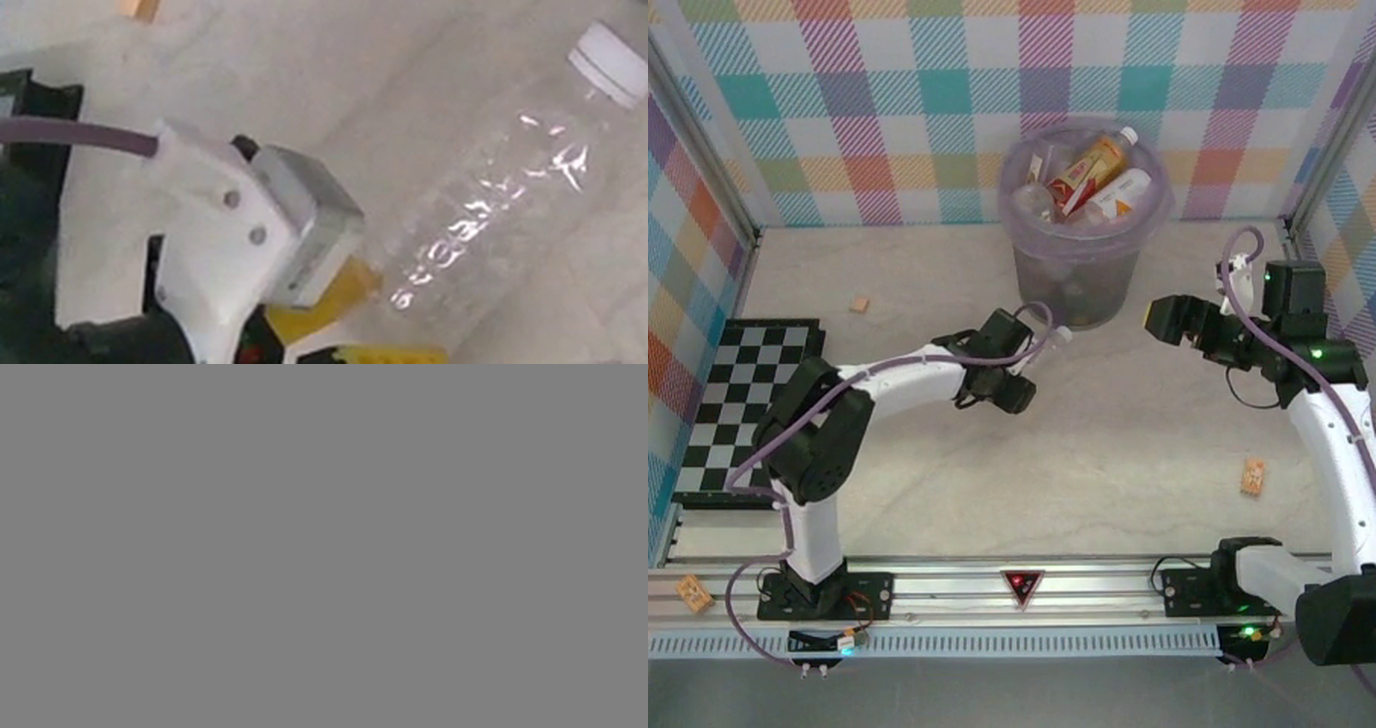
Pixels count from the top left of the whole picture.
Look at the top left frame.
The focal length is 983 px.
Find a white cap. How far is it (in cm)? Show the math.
Location: (611, 63)
Edges: (579, 39), (646, 96)
Size in the image = sqrt((646 - 579)^2 + (96 - 39)^2) = 88 px
Real size: about 3.7 cm
Distance from the camera = focal length * real size / size in the image = 983 * 3.7 / 88 = 41.3 cm
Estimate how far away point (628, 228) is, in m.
0.39
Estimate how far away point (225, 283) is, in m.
0.31
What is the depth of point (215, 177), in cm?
31.2
